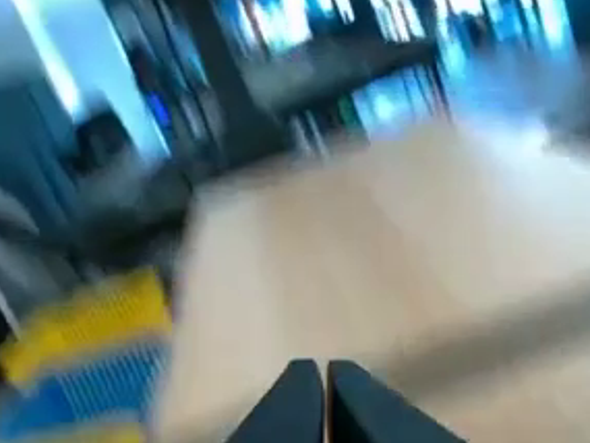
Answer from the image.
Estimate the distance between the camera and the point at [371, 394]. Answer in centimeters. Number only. 8.9
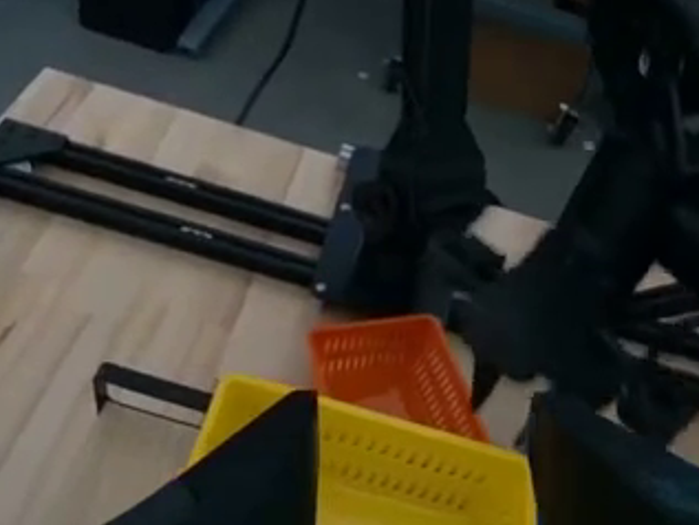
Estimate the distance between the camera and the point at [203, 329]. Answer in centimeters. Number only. 60.1
